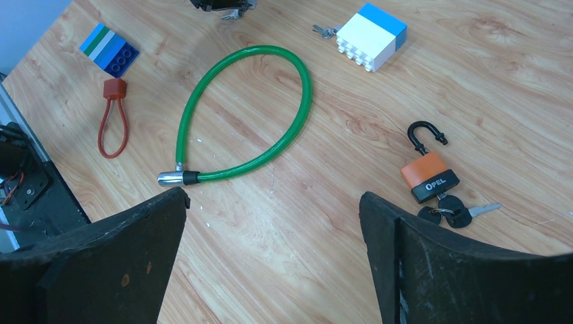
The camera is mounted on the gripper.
Q: What is the remaining forward travel for the fingers to reach the small silver key at pixel [476, 210], in centimetres? No need to be exact. Say it as you would aloud.
A: Seven centimetres.
Q: Where does the padlock sit laterally compared with the fingertips, in centimetres? No need to be exact. Say it as you would aloud.
A: Right sixteen centimetres.
Q: left or right for the blue-and-white toy brick at pixel [371, 37]
A: Right.
Q: How far ahead, along the approach direction, is the blue-and-white toy brick at pixel [371, 37] from the gripper fingers, in centimetres? No need to be exact. Say it as you would aloud.
A: Twenty-six centimetres.
Q: How far must I push the gripper forward so the fingertips line up with the padlock, in centimetres? No need to be exact. Say it as you would aloud.
A: Ten centimetres.
Q: With respect to the gripper, is the small silver key at pixel [476, 210] located on the left or on the right?
A: Right.
